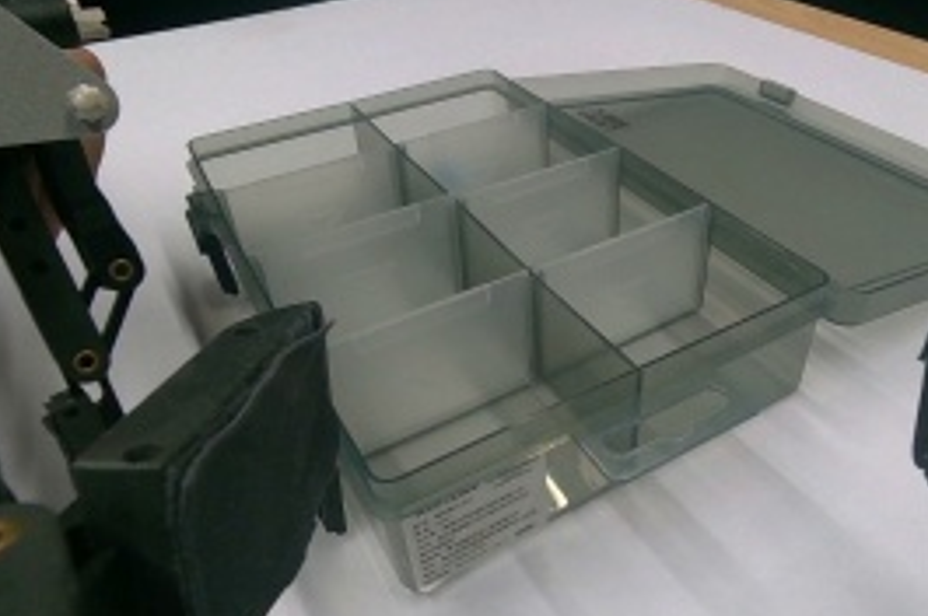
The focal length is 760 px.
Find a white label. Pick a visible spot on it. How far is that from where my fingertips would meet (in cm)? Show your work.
Where the fingertips would meet: pixel (615, 352), depth ≈ 11.2 cm
White label: pixel (478, 519), depth ≈ 17.1 cm
Forward = object depth − fingertip depth = 17.1 − 11.2 = 5.9 cm
Right of the fingertips ≈ -2.6 cm
Down from the fingertips ≈ 4.2 cm
Total distance = √(forward² + right² + down²) = √(5.9² + (-2.6)² + 4.2²) = 7.7 cm
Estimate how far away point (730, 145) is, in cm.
34.7
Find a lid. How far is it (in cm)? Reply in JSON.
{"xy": [905, 218], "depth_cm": 29.6}
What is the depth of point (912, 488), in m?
0.20
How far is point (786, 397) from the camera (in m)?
0.22
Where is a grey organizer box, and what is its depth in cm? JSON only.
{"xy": [586, 271], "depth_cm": 21.9}
